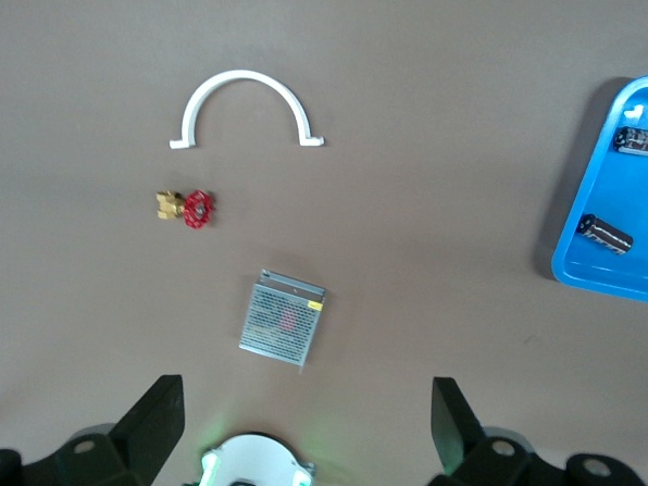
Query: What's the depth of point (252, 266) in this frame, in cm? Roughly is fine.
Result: 62 cm
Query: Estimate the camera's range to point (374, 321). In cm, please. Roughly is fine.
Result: 63 cm
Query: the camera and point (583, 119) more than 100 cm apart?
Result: no
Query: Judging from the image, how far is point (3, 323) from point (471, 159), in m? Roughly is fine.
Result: 0.78 m
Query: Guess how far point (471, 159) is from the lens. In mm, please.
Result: 537 mm
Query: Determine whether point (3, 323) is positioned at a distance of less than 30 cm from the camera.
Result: no
